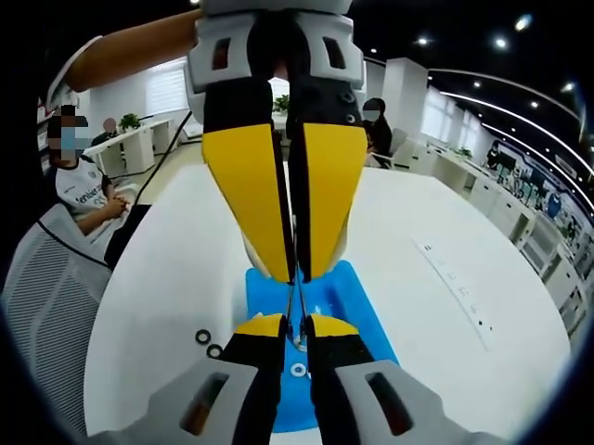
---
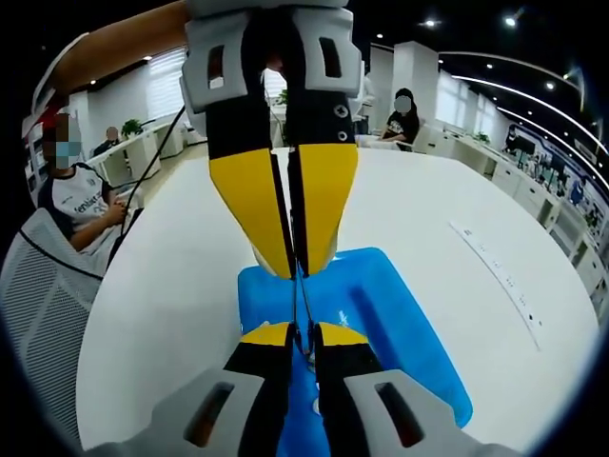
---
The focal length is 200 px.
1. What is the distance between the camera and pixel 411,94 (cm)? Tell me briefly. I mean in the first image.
295.7 centimetres from the camera.
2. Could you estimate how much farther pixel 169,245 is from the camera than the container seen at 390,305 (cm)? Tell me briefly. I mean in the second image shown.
8.4 centimetres.
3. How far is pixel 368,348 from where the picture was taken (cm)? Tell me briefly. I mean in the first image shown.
15.8 centimetres from the camera.
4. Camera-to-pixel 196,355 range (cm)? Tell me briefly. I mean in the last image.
Looks like 13.0 centimetres.
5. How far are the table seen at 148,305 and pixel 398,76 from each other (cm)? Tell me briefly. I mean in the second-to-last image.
Somewhere around 464.0 centimetres.
